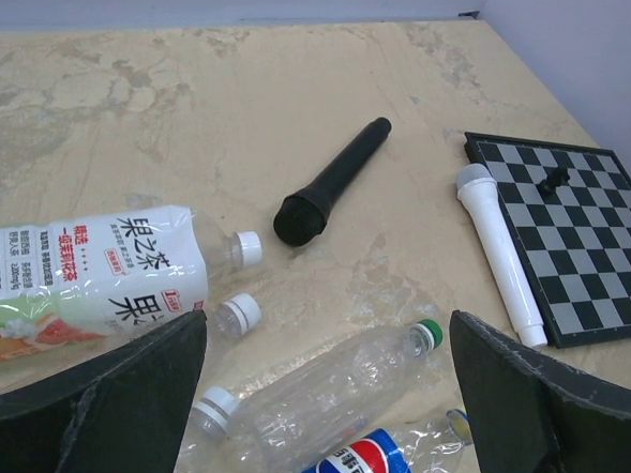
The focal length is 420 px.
**With x set to the white microphone at [477, 187]'s center column, would img[:, x:] contain the black microphone at [301, 219]'s center?
A: no
B: yes**
A: no

**If a gripper meant to grasp the leftmost of the black microphone at [301, 219] or the white microphone at [477, 187] in the image slipped onto the other one, which did it end up grasping?
A: the white microphone
B: the black microphone**
A: the white microphone

**Considering only the white cap at [251, 246] and the white microphone at [477, 187], is the white microphone at [477, 187] in the foreground or the background?
A: the background
B: the foreground**
A: the background

